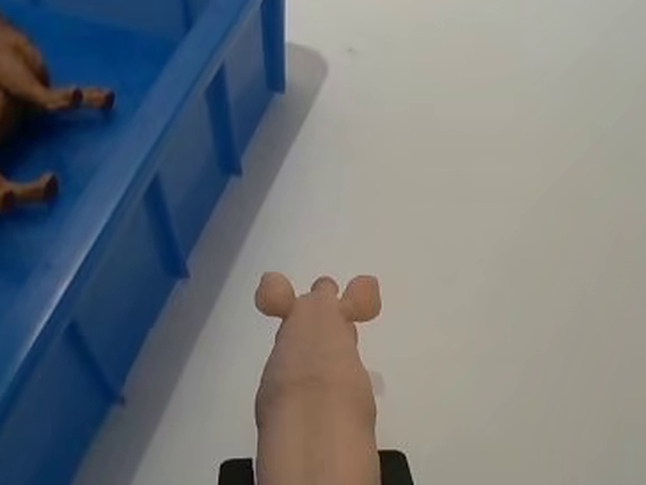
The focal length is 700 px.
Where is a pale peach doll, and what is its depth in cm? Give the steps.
Location: (318, 389)
Edge pixels: (256, 449), (377, 449)
Size in the image = 377 - 256 = 121 px
Physical size ~ 2.7 cm
Depth = focal length * physical size / size in the image = 700 * 2.7 / 121 = 15.6 cm
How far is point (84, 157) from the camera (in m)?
0.259
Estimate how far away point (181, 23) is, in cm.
28.4
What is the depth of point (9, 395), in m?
0.136
